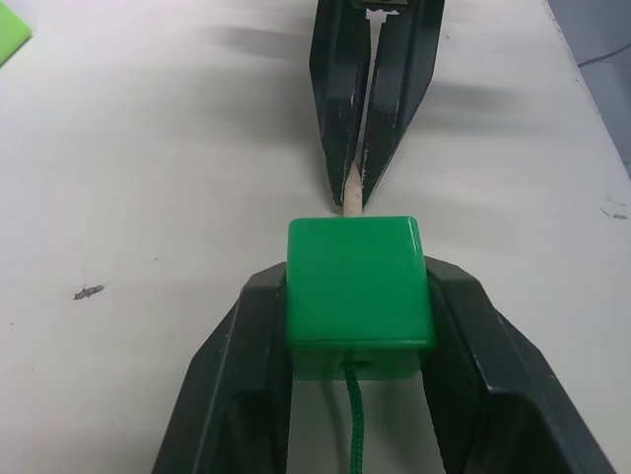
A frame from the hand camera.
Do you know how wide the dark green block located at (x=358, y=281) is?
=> It's about 27 mm across.
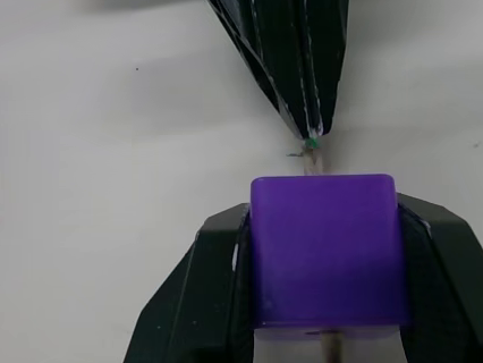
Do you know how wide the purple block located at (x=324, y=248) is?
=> It's about 27 mm across.
